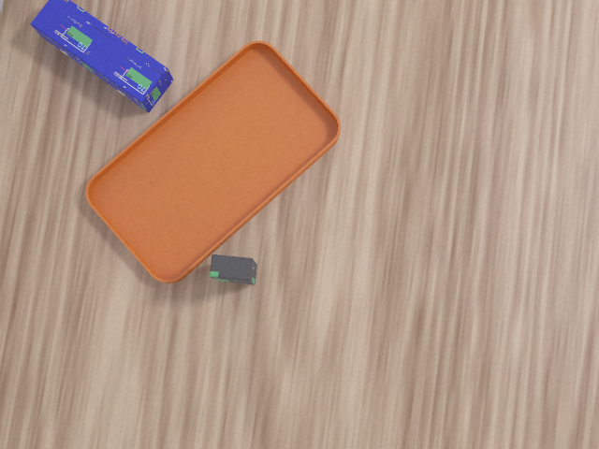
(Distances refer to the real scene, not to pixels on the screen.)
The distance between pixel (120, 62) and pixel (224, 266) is 16.6cm.
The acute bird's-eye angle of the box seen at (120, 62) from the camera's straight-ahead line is 54°.
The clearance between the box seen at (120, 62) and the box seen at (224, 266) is 12.0cm.
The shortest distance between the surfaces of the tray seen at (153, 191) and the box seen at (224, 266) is 0.8cm.
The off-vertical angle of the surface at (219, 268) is 90°.
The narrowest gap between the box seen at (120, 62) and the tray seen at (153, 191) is 1.2cm.
